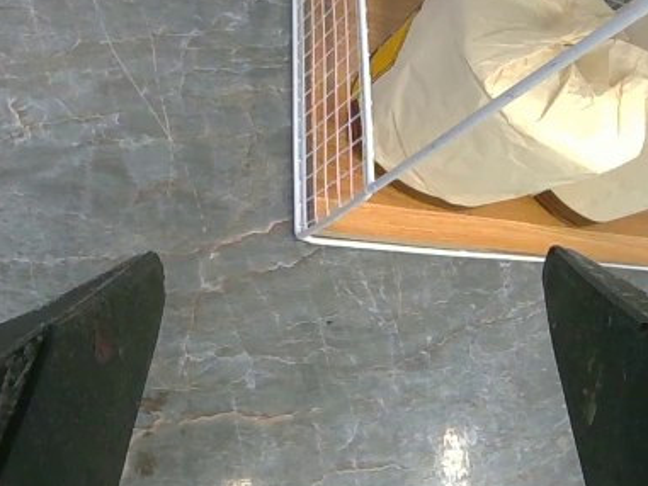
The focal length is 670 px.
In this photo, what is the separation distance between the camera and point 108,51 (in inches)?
13.66

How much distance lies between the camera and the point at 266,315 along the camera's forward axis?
349 millimetres

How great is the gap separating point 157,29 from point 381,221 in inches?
6.46

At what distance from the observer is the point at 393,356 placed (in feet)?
1.228

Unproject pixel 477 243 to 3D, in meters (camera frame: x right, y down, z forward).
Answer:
(0.095, 0.000, 0.411)

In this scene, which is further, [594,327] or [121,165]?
[121,165]

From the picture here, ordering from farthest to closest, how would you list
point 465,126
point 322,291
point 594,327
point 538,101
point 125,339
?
1. point 322,291
2. point 538,101
3. point 465,126
4. point 125,339
5. point 594,327

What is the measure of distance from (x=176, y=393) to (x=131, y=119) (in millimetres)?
139

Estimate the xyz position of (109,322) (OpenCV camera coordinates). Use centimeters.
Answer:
(-4.0, 1.5, 12.9)

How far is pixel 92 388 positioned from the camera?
0.122 meters

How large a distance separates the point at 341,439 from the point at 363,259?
0.097 m

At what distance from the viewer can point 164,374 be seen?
321mm

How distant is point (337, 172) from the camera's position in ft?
1.229

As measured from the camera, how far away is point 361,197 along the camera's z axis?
1.012ft

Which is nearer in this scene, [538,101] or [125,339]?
[125,339]

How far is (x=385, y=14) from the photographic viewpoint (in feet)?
1.388

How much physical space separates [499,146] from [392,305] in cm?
11.7

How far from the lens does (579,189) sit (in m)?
0.401

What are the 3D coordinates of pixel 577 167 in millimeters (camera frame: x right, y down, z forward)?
(120, -36, 307)

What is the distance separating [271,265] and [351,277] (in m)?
0.048

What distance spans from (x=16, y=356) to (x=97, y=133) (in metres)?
0.255

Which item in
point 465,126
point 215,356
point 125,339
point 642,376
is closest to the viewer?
point 642,376

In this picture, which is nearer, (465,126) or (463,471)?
(465,126)
